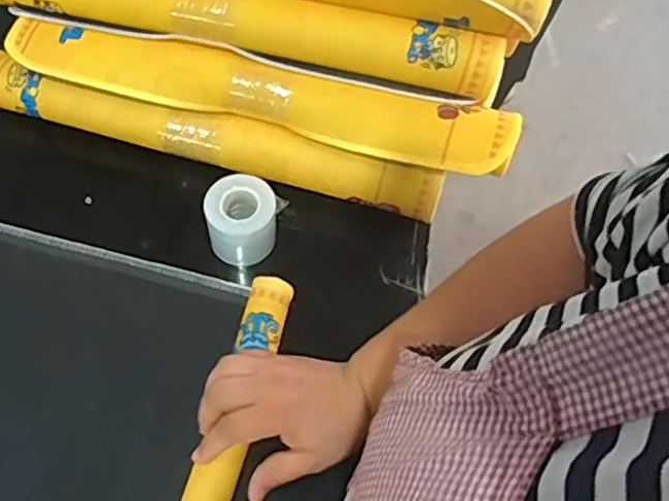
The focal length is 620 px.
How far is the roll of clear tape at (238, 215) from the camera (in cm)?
59.4
